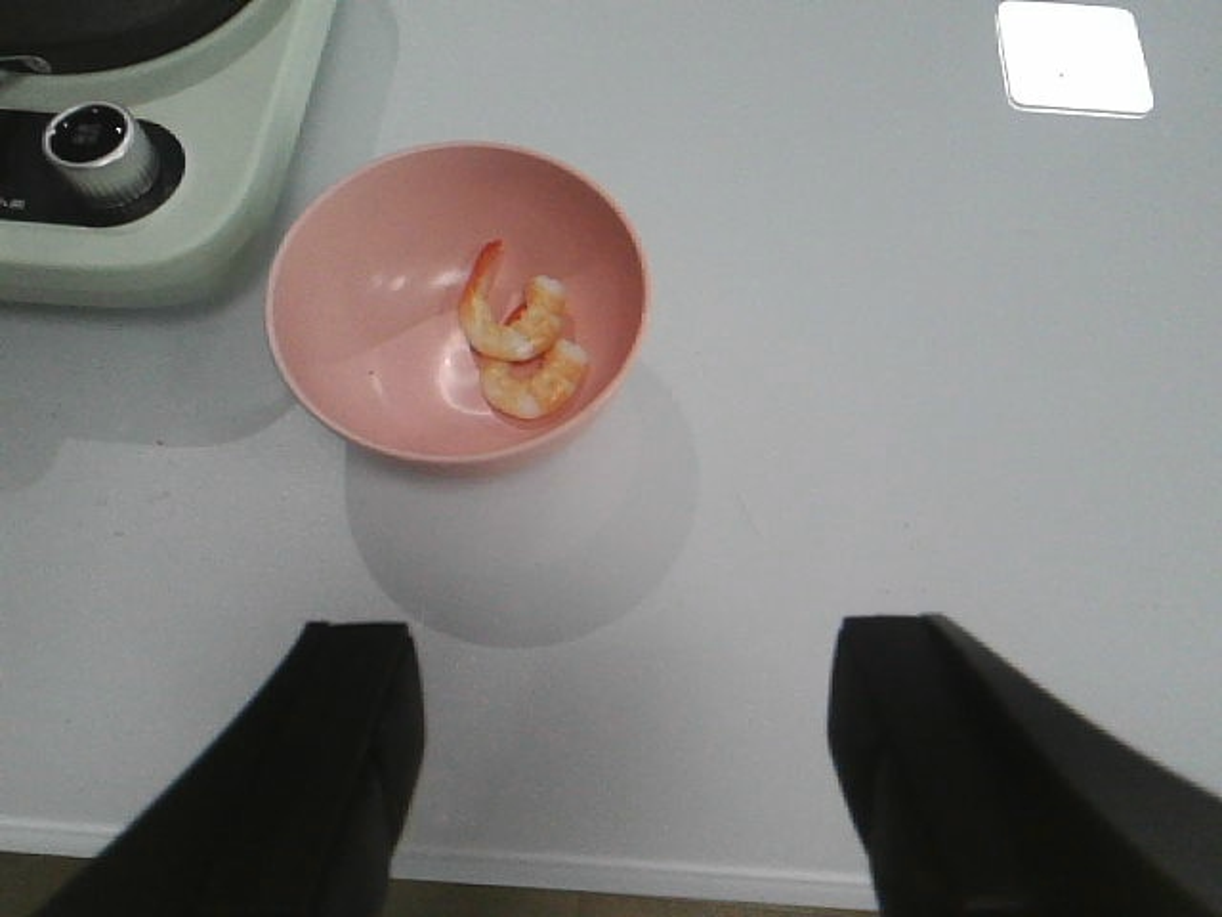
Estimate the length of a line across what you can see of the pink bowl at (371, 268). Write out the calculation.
True span: about 13.1 cm
Opposite edges: (268, 305), (646, 305)
Span in pixels = 646 - 268 = 378 px
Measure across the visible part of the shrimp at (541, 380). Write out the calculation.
True span: about 4.1 cm
Opposite edges: (483, 395), (585, 370)
Span in pixels = sqrt((585 - 483)^2 + (395 - 370)^2) = 105 px
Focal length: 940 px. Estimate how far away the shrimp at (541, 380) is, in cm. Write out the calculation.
Distance = focal length * true span / span in pixels = 940 * 4.1 / 105 = 36.7 cm
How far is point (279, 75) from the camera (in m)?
0.374
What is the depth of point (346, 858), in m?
0.082
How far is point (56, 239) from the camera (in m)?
0.338
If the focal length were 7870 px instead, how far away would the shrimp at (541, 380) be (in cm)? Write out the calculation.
Distance = focal length * true span / span in pixels = 7870 * 4.1 / 105 = 307.3 cm
